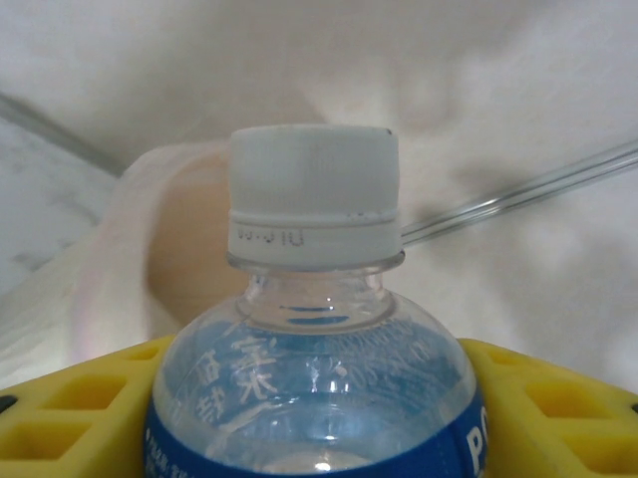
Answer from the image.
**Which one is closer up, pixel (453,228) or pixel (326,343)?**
pixel (326,343)

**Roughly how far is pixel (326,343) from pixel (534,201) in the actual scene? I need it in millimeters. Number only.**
797

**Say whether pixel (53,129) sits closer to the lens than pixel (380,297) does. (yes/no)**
no

